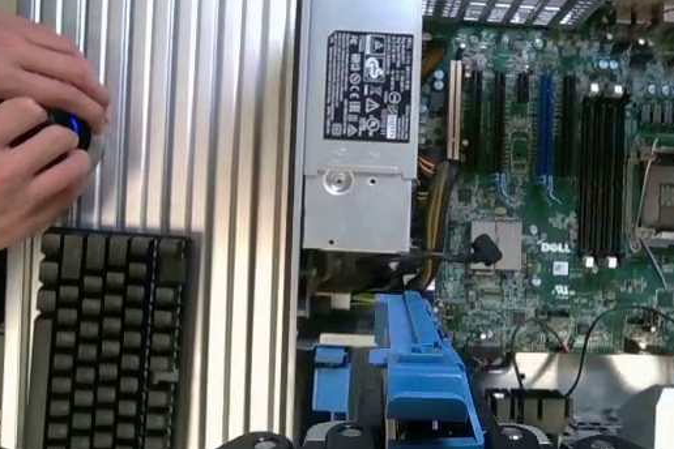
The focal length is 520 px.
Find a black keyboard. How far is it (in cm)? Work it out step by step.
Position in the image: (111, 296)
Edges: (31, 387), (174, 400)
Apparent span = √((174 − 31)² + (400 − 387)²) = 144 px
Real span ≈ 12.1 cm
Depth = focal length × real span ÷ apparent span = 520 × 12.1 ÷ 144 = 43.7 cm
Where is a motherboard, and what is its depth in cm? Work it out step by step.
Position in the image: (610, 182)
Edges: (594, 33), (594, 317)
Apparent span = 317 − 33 = 284 px
Real span ≈ 25.5 cm
Depth = focal length × real span ÷ apparent span = 520 × 25.5 ÷ 284 = 46.7 cm
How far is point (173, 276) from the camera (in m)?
0.440
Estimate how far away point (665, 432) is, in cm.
37.7
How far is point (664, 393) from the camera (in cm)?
37.7
